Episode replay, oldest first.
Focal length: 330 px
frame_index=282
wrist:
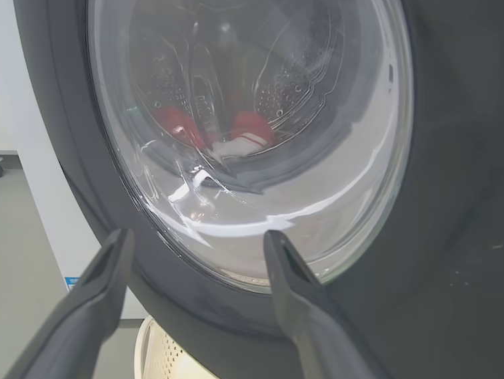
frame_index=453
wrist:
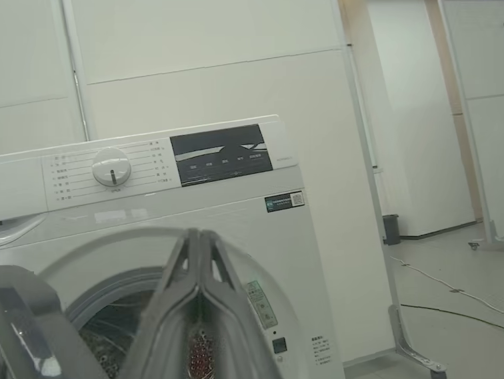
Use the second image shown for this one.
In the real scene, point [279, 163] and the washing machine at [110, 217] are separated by 252 millimetres, point to point.
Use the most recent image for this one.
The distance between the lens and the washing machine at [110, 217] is 407 millimetres.
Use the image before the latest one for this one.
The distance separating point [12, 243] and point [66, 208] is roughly 434 millimetres.
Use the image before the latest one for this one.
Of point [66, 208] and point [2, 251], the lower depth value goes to point [66, 208].
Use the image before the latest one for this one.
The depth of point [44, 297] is 586 millimetres.
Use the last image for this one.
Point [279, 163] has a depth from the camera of 496 millimetres.
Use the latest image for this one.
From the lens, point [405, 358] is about 1263 millimetres away.
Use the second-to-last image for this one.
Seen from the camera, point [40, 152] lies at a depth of 366 millimetres.
